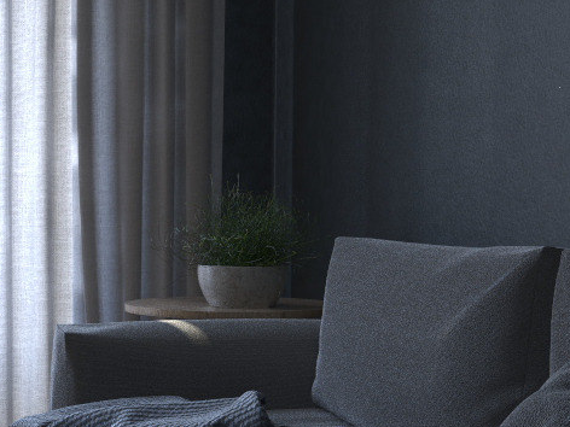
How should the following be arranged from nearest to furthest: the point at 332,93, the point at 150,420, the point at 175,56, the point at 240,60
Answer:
the point at 150,420, the point at 332,93, the point at 175,56, the point at 240,60

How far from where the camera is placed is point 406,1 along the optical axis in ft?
9.15

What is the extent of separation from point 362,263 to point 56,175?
4.94 feet

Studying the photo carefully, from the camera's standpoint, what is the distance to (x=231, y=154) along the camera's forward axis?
149 inches

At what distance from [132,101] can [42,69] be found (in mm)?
301

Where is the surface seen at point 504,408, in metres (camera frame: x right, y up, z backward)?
(0.33, -0.29, -1.62)

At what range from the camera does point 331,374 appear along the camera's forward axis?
2117 mm

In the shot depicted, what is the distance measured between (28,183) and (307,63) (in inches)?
38.5

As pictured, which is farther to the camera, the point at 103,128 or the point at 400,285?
the point at 103,128

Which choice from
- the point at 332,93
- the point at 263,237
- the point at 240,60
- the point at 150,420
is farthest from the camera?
the point at 240,60

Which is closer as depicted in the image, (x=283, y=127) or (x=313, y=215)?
(x=313, y=215)

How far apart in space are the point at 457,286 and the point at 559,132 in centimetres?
51

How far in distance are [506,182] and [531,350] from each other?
74 cm

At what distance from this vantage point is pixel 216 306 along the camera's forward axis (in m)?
2.77

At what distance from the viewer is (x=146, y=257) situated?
3495 millimetres

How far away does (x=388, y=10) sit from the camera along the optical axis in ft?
9.50

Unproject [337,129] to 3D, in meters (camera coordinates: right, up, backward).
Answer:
(0.16, 0.25, -3.24)

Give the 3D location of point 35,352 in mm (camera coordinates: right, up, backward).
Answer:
(-800, -447, -3388)

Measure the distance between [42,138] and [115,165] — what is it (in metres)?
0.25

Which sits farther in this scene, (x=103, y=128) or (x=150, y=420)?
(x=103, y=128)

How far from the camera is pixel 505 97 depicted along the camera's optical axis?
2300 mm

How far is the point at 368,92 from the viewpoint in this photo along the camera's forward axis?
301cm

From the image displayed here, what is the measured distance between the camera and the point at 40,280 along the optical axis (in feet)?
11.2
